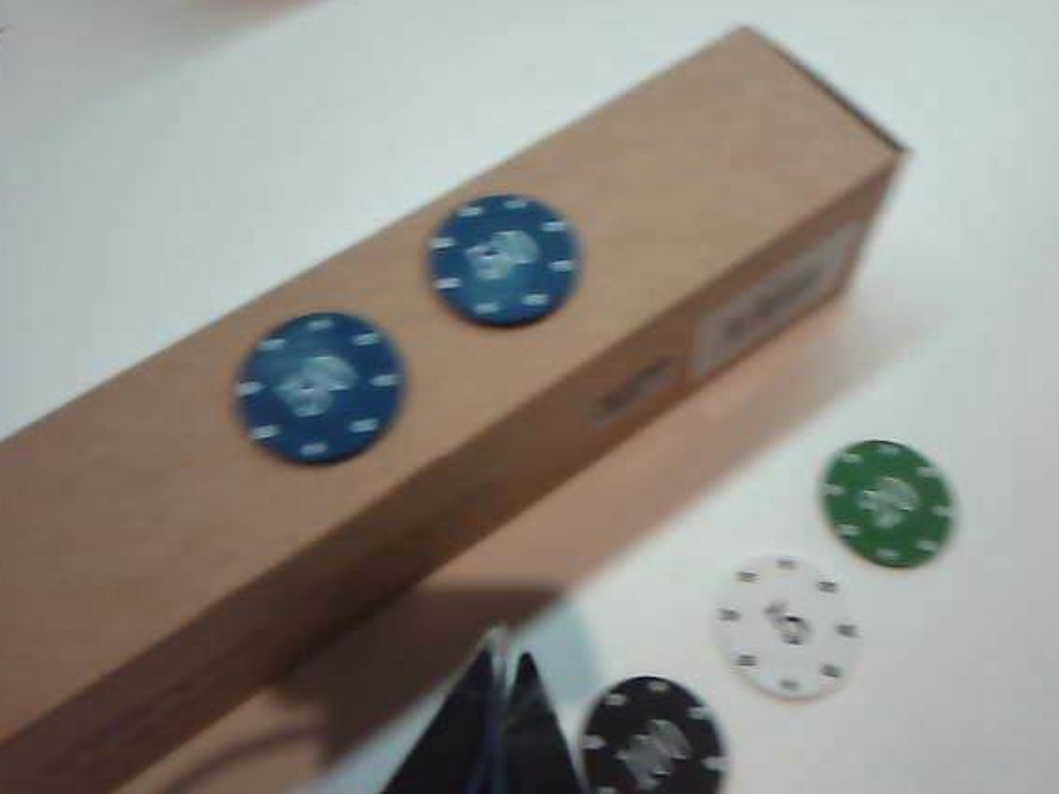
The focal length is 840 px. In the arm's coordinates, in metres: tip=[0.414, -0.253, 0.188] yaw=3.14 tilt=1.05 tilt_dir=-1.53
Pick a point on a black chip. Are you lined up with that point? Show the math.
Black chip: pixel (656, 733)
Where the gripper would land, going straight down: (581, 787)
Offset right in the picture: about 0.020 m
Offset up in the picture: about 0.013 m
Picture right, in the arm's axes = (cos(yaw), sin(yaw)) = (cos(3.14), sin(3.14)) = (-1.000, 0.002)
Picture up, in the arm's axes = (-sin(yaw), cos(yaw)) = (-0.002, -1.000)
Move = offset right * picture right + offset up * picture up = 0.020 * (-1.000, 0.002) + 0.013 * (-0.002, -1.000) = (-0.020, -0.013) m
Goal = tip + move = (0.414, -0.253) + (-0.020, -0.013) = (0.394, -0.266) m
Length of the move = sqrt((-0.020)^2 + (-0.013)^2) = 0.024 m
Lined up (within 0.02 m)? 0.024 >= 0.02, so no
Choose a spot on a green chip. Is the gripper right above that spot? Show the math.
Green chip: pixel (887, 499)
Where the gripper would land, going straight down: (581, 787)
Offset right in the picture: about 0.091 m
Offset up in the picture: about 0.078 m
Picture right, in the arm's axes = (cos(yaw), sin(yaw)) = (cos(3.14), sin(3.14)) = (-1.000, 0.002)
Picture up, in the arm's axes = (-sin(yaw), cos(yaw)) = (-0.002, -1.000)
Move = offset right * picture right + offset up * picture up = 0.091 * (-1.000, 0.002) + 0.078 * (-0.002, -1.000) = (-0.091, -0.078) m
Goal = tip + move = (0.414, -0.253) + (-0.091, -0.078) = (0.323, -0.331) m
Length of the move = sqrt((-0.091)^2 + (-0.078)^2) = 0.120 m
Lined up (within 0.02 m)? 0.120 >= 0.02, so no
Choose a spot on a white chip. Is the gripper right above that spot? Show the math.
White chip: pixel (784, 623)
Where the gripper would land, going straight down: (581, 787)
Offset right in the picture: about 0.057 m
Offset up in the picture: about 0.042 m
Picture right, in the arm's axes = (cos(yaw), sin(yaw)) = (cos(3.14), sin(3.14)) = (-1.000, 0.002)
Picture up, in the arm's axes = (-sin(yaw), cos(yaw)) = (-0.002, -1.000)
Move = offset right * picture right + offset up * picture up = 0.057 * (-1.000, 0.002) + 0.042 * (-0.002, -1.000) = (-0.057, -0.042) m
Goal = tip + move = (0.414, -0.253) + (-0.057, -0.042) = (0.357, -0.295) m
Length of the move = sqrt((-0.057)^2 + (-0.042)^2) = 0.071 m
Lined up (within 0.02 m)? 0.071 >= 0.02, so no
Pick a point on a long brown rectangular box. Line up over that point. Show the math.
Long brown rectangular box: pixel (699, 145)
Where the gripper would land, going straight down: (581, 787)
Offset right in the picture: about 0.034 m
Offset up in the picture: about 0.153 m
Picture right, in the arm's axes = (cos(yaw), sin(yaw)) = (cos(3.14), sin(3.14)) = (-1.000, 0.002)
Picture up, in the arm's axes = (-sin(yaw), cos(yaw)) = (-0.002, -1.000)
Move = offset right * picture right + offset up * picture up = 0.034 * (-1.000, 0.002) + 0.153 * (-0.002, -1.000) = (-0.034, -0.153) m
Goal = tip + move = (0.414, -0.253) + (-0.034, -0.153) = (0.380, -0.406) m
Length of the move = sqrt((-0.034)^2 + (-0.153)^2) = 0.157 m
Already lined up (within 0.02 m)? 0.157 >= 0.02, so no
